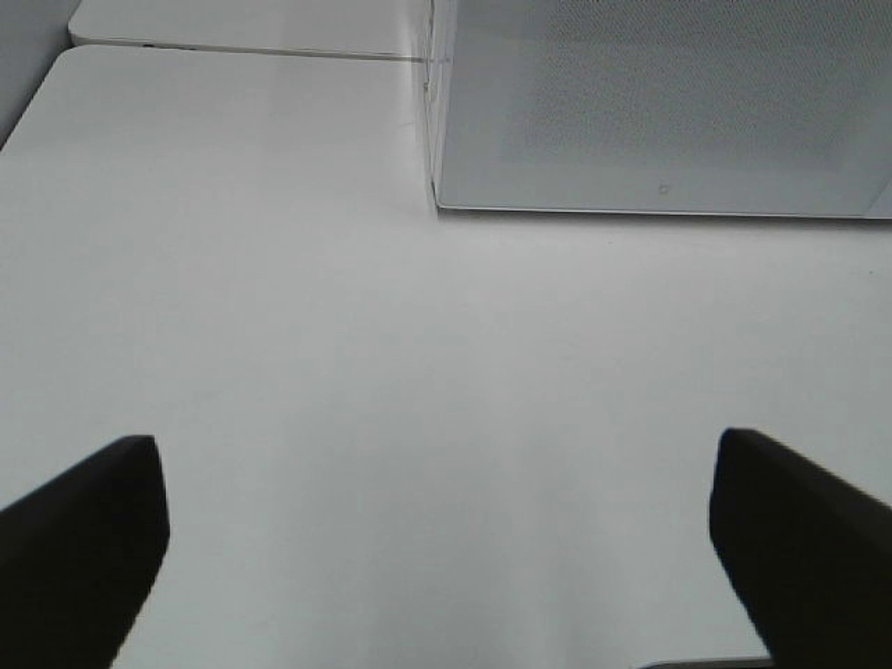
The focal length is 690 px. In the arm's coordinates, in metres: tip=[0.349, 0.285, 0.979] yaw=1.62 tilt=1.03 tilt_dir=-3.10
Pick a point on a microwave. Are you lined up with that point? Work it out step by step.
Microwave: pixel (747, 108)
Where the gripper would land if lowered straight down: below the image
Offset right in the image ≈ 0.215 m
Offset up in the image ≈ 0.349 m
Image right, in the arm's axes = (cos(yaw), sin(yaw)) = (cos(1.62), sin(1.62)) = (-0.049, 0.999)
Image up, in the arm's axes = (-sin(yaw), cos(yaw)) = (-0.999, -0.049)
Move = offset right * image right + offset up * image up = 0.215 * (-0.049, 0.999) + 0.349 * (-0.999, -0.049) = (-0.359, 0.198) m
Target = tip + move = (0.349, 0.285) + (-0.359, 0.198) = (-0.010, 0.483) m
Distance to move = sqrt((-0.359)^2 + 0.198^2) = 0.410 m
Lined up (within 0.02 m)? 0.410 >= 0.02, so no
